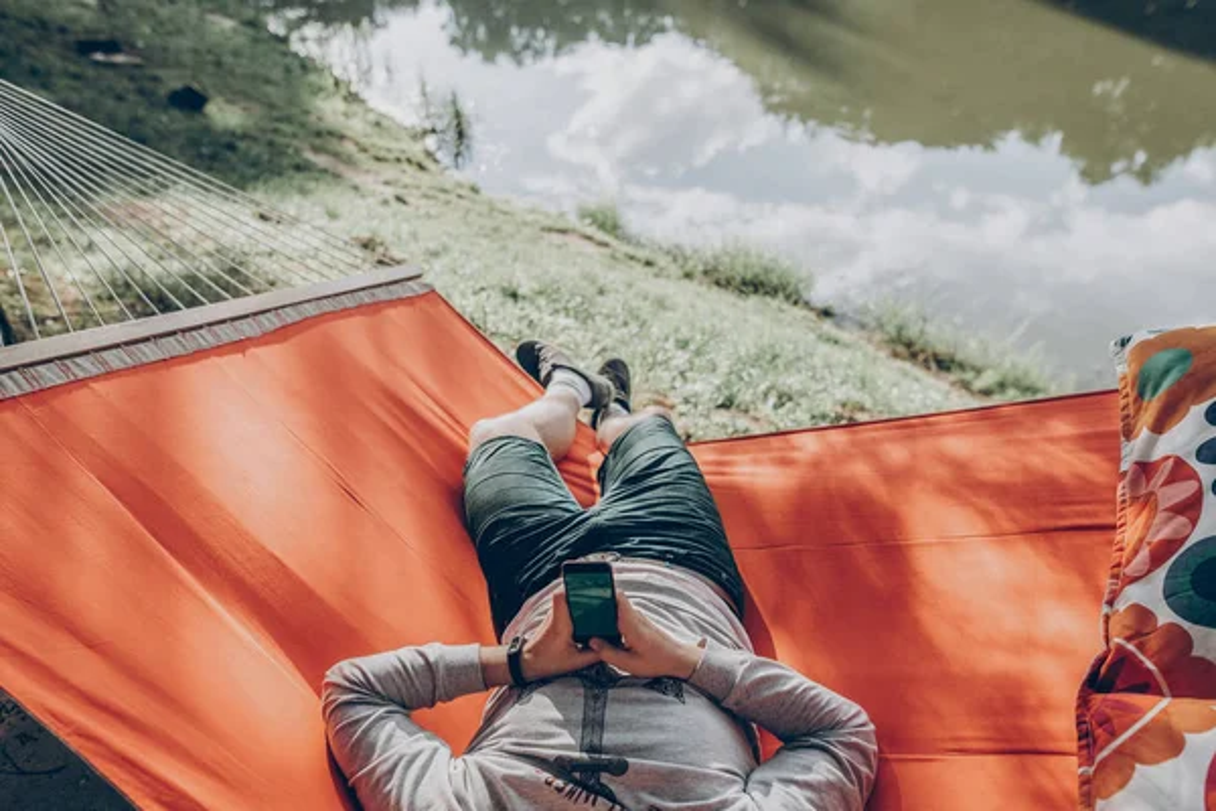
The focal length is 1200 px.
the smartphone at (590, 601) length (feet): 0.4
